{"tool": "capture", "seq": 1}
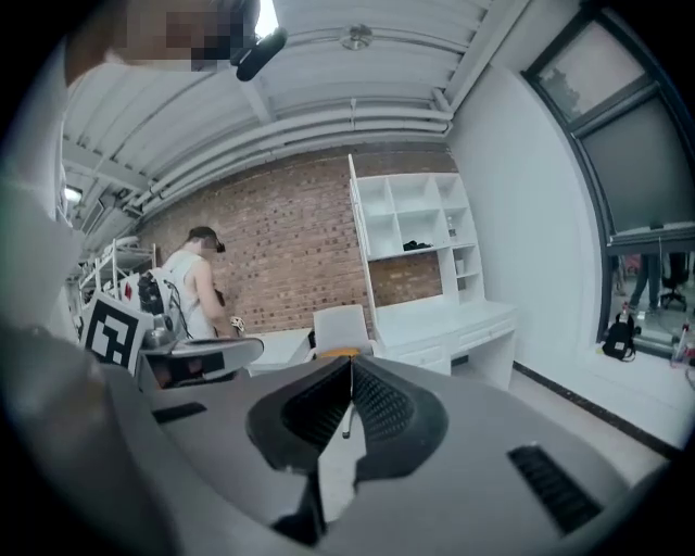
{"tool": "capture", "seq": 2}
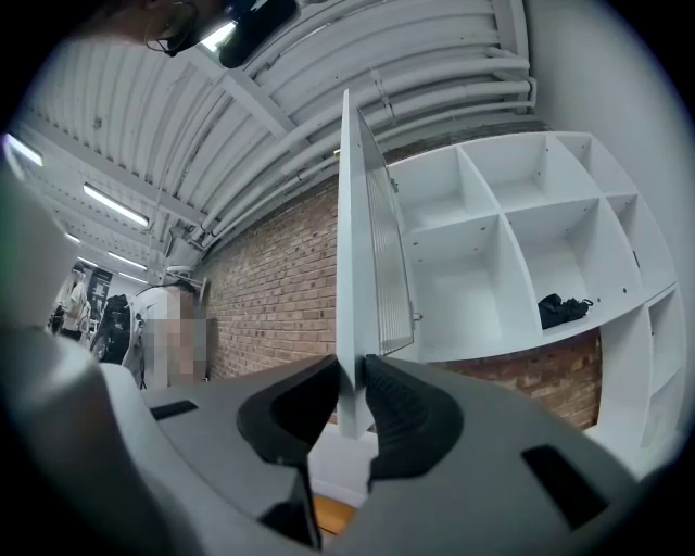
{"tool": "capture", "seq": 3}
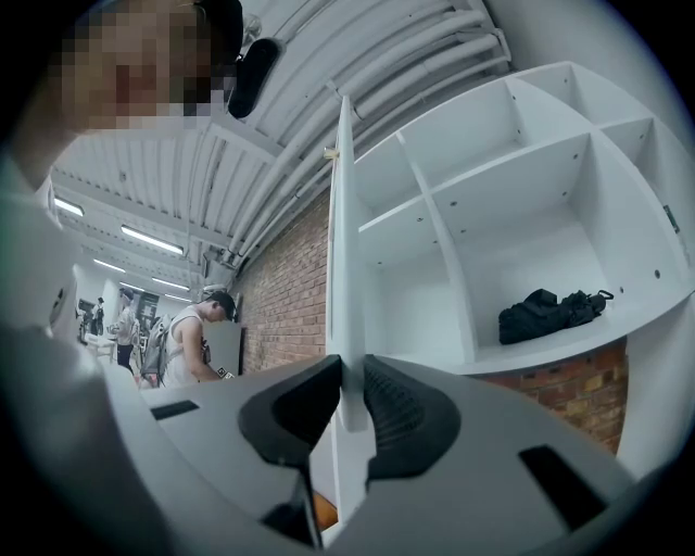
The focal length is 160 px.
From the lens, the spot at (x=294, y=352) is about 3.3ft away.
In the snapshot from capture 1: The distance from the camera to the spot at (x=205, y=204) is 4.8ft.
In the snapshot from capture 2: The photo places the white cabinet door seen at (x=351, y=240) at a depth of 0.4ft.
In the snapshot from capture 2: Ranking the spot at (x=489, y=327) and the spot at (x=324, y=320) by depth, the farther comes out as the spot at (x=324, y=320).
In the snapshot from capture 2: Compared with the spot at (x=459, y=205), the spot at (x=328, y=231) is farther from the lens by 1.5ft.
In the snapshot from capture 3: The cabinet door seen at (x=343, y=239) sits 0.4ft from the camera.
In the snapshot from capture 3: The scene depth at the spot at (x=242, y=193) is 5.6ft.
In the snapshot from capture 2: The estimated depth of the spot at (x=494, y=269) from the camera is 1.4ft.
